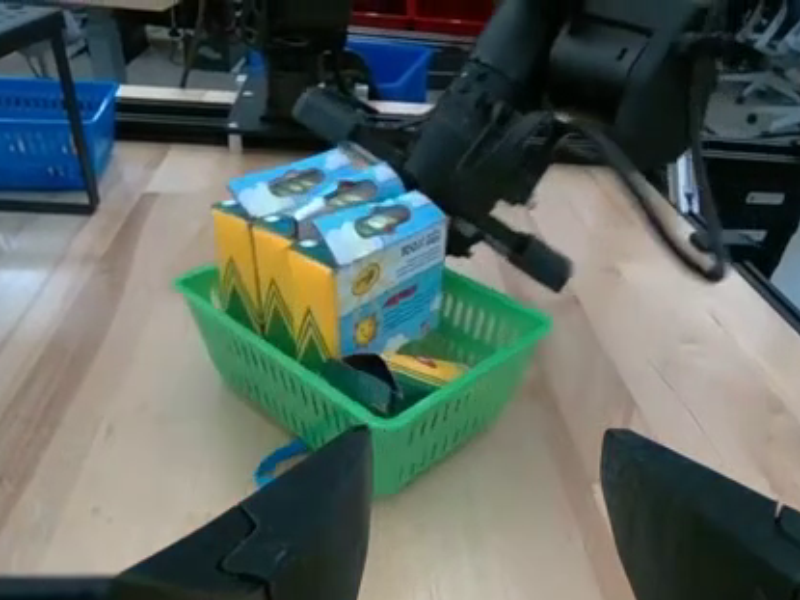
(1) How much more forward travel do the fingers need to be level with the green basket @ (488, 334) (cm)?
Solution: 19.9
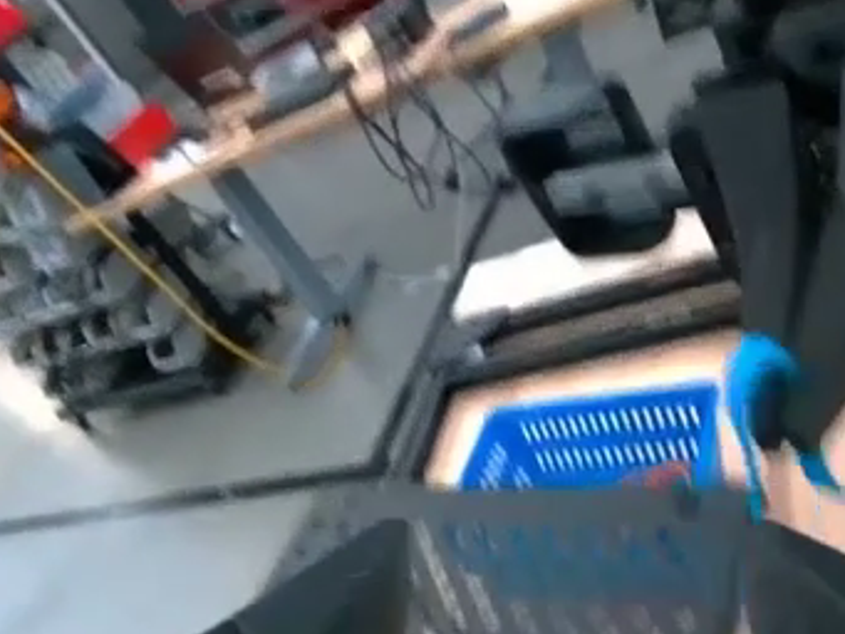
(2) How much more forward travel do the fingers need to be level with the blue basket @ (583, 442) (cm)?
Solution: 37.0
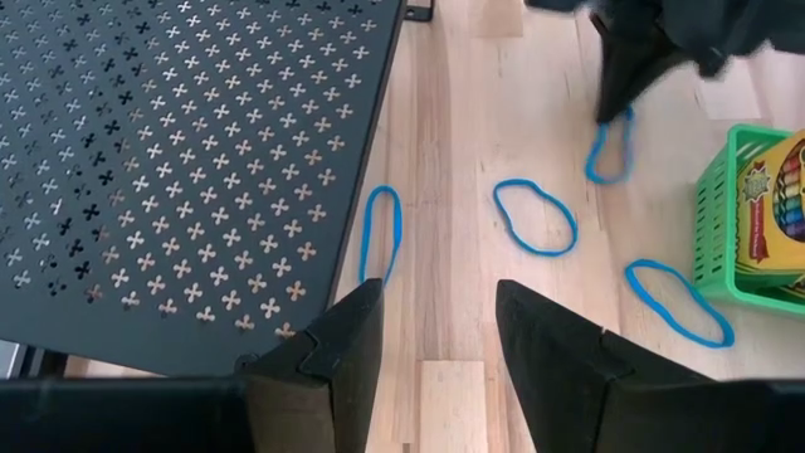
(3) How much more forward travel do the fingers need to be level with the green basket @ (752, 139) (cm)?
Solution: 16.2
